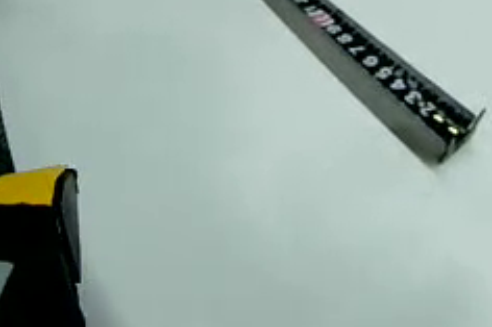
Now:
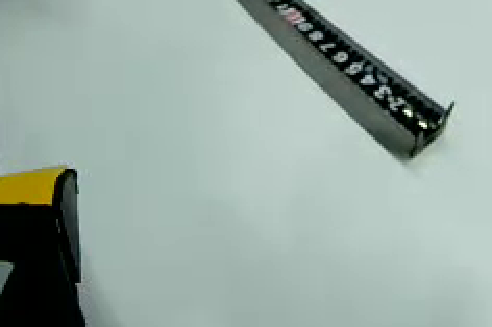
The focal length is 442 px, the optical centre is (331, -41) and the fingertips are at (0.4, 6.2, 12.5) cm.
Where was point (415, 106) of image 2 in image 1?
[446, 111]
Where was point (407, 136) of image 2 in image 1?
[437, 141]
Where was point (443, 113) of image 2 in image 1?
[473, 119]
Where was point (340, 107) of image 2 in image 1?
[369, 110]
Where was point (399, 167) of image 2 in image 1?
[425, 172]
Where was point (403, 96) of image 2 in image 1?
[433, 102]
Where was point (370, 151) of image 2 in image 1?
[395, 154]
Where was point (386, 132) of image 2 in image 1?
[416, 136]
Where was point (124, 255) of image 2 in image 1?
[127, 250]
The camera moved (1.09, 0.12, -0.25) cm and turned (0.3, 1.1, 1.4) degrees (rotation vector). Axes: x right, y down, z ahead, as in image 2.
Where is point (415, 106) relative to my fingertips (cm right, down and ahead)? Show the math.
Match in image 1: (446, 111)
Lens distortion: too large to triangulate
Estimated depth: about 19.2 cm
Right of the camera: about 3.9 cm
Down from the camera: about 6.8 cm
From the fingertips = (right, down, depth) - fingertips = (3.9, 6.8, 19.2) - (0.4, 6.2, 12.5) = (3.5, 0.6, 6.7) cm
Between the fingers? no
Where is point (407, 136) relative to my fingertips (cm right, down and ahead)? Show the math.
Match in image 1: (437, 141)
Lens distortion: too large to triangulate
Estimated depth: about 18.3 cm
Right of the camera: about 3.4 cm
Down from the camera: about 7.9 cm
From the fingertips = (right, down, depth) - fingertips = (3.4, 7.9, 18.3) - (0.4, 6.2, 12.5) = (3.0, 1.7, 5.8) cm
Between the fingers? no
